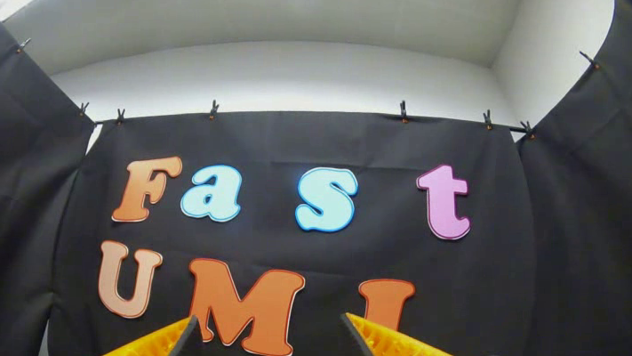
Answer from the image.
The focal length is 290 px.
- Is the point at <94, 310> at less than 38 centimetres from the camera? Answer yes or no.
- No
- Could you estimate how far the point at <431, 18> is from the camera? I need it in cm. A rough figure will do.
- Roughly 187 centimetres
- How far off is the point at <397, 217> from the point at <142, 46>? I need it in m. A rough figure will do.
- Roughly 2.97 metres
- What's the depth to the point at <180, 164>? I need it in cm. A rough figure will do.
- Roughly 97 centimetres
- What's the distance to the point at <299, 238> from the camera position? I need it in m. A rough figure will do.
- Roughly 0.79 metres
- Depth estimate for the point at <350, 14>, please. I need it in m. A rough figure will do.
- Roughly 1.99 metres
